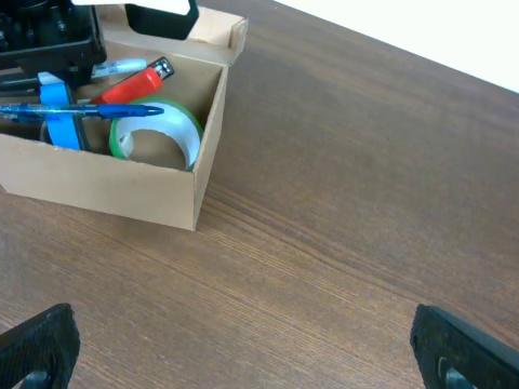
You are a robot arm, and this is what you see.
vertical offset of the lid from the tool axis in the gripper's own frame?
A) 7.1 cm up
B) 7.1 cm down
A
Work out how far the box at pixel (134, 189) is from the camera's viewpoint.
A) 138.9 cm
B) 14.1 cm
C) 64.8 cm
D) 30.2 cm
D
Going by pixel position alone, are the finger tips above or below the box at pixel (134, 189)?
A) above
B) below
B
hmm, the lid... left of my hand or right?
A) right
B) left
B
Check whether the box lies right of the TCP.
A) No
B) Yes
A
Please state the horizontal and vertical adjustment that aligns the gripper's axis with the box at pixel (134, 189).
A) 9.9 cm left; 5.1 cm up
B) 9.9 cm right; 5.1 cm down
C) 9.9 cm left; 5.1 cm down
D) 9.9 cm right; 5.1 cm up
C
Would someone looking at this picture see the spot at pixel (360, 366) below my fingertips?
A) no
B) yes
B
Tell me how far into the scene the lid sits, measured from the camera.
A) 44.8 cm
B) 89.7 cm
A
